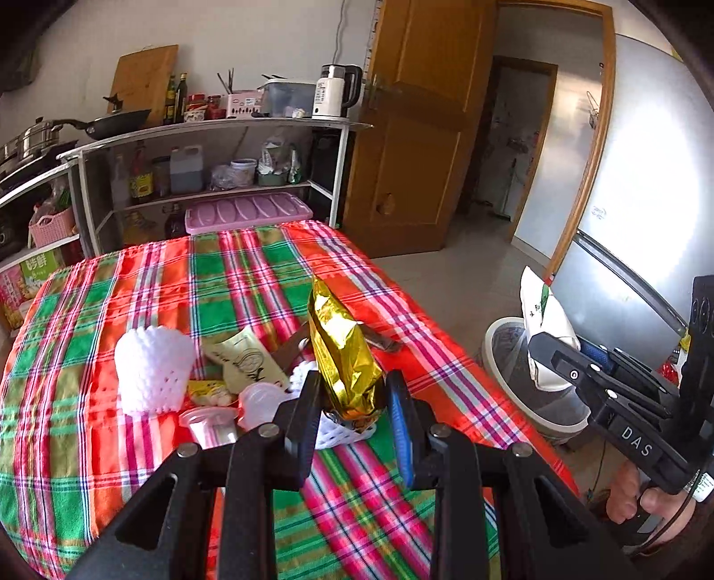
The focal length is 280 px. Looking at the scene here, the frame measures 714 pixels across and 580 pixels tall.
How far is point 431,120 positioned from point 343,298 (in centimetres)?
127.8

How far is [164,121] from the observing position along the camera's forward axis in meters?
0.755

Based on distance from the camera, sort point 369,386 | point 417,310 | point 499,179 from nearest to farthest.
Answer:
point 369,386 < point 417,310 < point 499,179

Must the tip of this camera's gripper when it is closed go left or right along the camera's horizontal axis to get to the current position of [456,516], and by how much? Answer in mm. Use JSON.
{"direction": "right", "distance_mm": 22}

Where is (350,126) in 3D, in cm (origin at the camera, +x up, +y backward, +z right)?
(69.0, -88.8, -0.9)

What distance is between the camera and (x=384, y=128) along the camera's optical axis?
1048 mm

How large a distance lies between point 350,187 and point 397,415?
124.0cm

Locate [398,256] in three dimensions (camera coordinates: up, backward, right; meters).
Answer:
(0.298, -1.595, 0.268)

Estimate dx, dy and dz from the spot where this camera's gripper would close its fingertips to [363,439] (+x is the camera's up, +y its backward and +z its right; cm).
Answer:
(-6.5, -6.1, 0.9)

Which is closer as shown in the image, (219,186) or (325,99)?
(325,99)

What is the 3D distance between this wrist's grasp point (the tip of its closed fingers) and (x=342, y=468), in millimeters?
92

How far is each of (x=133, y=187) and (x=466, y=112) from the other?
1.698 m

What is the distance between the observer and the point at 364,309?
1.046 ft

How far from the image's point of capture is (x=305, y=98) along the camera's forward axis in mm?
896

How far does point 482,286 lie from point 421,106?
107.1 centimetres

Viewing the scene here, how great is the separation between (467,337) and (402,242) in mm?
690

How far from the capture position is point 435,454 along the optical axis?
0.222ft

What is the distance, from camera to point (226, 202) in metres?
1.083

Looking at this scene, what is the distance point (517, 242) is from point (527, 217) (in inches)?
10.77

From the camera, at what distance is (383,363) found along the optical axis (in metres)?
0.259

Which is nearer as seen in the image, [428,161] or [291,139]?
[291,139]

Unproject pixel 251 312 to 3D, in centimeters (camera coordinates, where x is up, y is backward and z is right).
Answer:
(-0.6, -28.9, -11.2)

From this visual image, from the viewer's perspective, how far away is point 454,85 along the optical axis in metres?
1.009

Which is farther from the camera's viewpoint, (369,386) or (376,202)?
(376,202)

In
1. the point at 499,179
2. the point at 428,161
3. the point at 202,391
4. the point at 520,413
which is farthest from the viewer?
the point at 499,179

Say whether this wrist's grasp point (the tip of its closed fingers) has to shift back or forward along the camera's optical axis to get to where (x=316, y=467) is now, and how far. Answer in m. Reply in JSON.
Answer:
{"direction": "forward", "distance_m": 0.041}

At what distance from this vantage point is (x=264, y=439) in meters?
0.070
